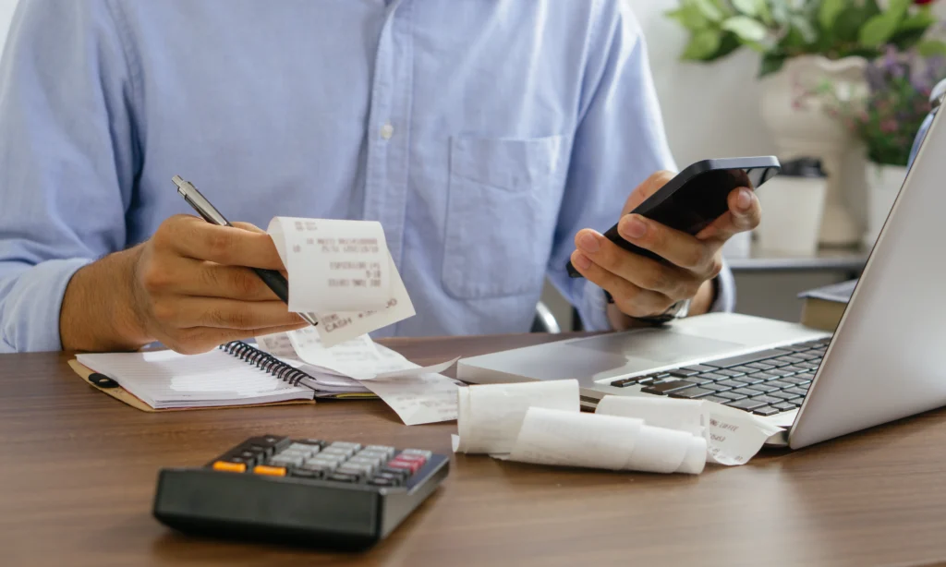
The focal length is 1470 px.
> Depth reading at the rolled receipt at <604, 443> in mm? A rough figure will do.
755 mm.
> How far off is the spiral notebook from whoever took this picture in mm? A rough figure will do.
913 mm.
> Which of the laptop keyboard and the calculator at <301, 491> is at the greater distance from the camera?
The laptop keyboard.
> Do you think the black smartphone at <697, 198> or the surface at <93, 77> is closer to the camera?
The black smartphone at <697, 198>.
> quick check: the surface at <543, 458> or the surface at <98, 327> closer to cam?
The surface at <543, 458>.
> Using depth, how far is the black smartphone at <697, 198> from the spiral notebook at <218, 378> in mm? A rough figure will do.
330 mm.
